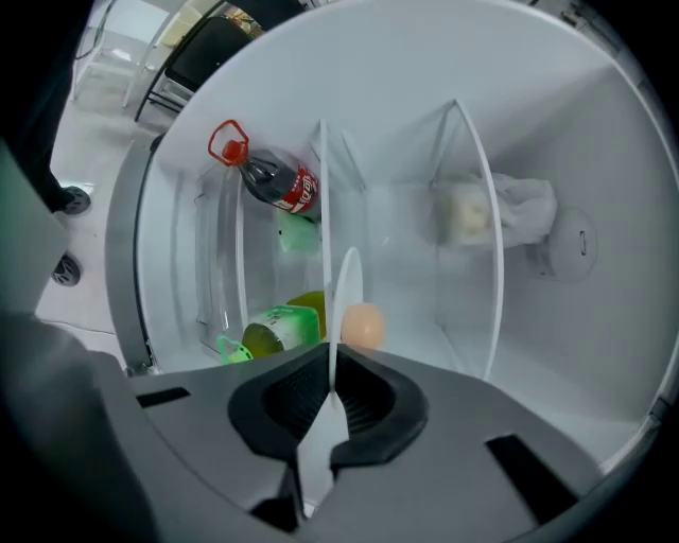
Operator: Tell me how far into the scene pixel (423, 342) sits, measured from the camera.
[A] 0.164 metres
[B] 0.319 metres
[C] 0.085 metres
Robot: [B]
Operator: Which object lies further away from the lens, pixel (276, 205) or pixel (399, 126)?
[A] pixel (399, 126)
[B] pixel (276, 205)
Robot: [B]
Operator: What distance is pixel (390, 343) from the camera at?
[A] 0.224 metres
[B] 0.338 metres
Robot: [B]
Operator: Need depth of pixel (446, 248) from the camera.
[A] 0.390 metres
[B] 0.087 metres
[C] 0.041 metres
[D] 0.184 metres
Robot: [A]
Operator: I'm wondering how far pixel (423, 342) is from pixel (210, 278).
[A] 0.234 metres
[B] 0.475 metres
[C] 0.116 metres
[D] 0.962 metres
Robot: [B]
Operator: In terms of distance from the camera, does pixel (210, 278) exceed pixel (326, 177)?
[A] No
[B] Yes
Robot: [B]
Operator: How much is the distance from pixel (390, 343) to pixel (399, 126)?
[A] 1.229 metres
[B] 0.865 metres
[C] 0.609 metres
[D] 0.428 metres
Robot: [D]
